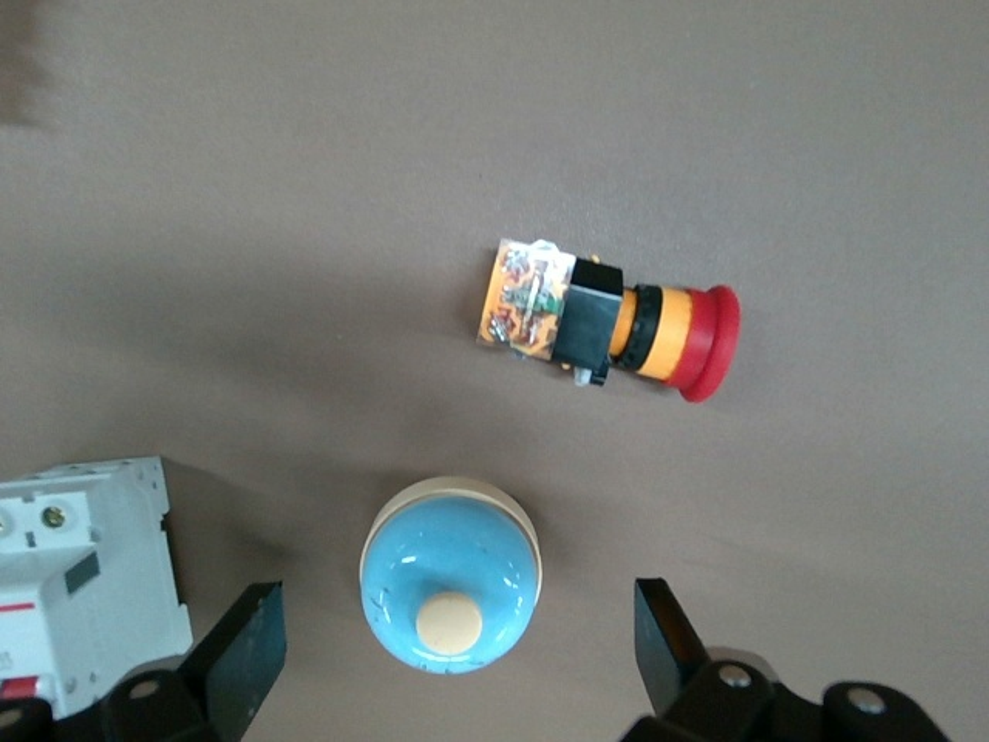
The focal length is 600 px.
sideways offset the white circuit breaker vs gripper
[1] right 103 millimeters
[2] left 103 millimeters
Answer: 2
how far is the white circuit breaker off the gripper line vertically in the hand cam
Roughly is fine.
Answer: down 6 millimeters
